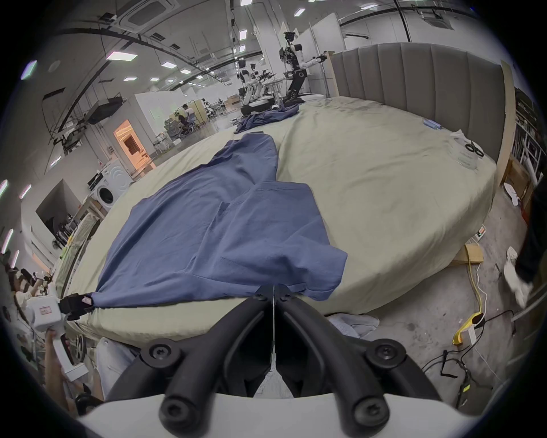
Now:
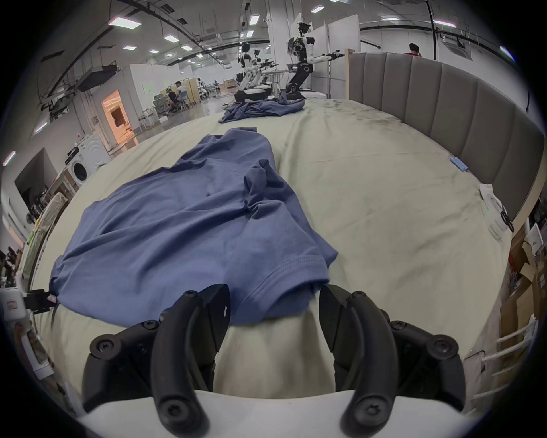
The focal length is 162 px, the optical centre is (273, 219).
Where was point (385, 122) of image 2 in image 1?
[365, 107]
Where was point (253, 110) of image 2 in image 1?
[260, 120]
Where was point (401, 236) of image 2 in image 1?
[356, 167]
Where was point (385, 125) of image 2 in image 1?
[364, 110]
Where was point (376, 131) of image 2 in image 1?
[354, 116]
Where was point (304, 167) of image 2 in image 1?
[295, 148]
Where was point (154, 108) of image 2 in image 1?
[166, 132]
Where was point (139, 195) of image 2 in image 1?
[187, 182]
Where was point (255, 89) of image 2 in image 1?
[259, 101]
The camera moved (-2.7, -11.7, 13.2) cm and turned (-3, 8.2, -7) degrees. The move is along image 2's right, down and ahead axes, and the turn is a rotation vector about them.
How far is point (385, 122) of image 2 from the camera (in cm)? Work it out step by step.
Same point in image 1: (365, 107)
Lens distortion: too large to triangulate
Depth by eye ≈ 45.1 cm
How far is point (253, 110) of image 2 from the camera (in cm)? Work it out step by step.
Same point in image 1: (260, 120)
Lens distortion: too large to triangulate
Depth by eye ≈ 53.3 cm
